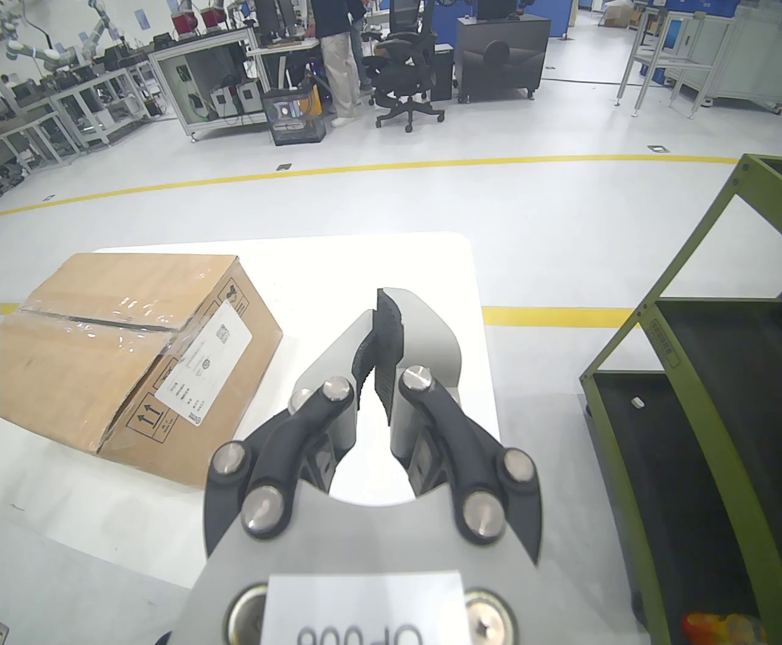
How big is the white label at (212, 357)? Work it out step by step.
True size ≈ 12.6 cm
Opposite edges: (175, 411), (240, 318)
Size in pixels = √((240 - 175)² + (411 - 318)²) = 113 px
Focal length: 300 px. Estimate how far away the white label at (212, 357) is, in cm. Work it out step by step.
Distance from the camera = focal length × true size / size in pixels = 300 × 12.6 / 113 = 33.5 cm
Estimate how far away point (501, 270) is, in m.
1.354
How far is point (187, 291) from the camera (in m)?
0.331
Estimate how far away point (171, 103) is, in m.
2.882
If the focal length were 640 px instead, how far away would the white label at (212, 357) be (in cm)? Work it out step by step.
Distance from the camera = focal length × true size / size in pixels = 640 × 12.6 / 113 = 71.4 cm
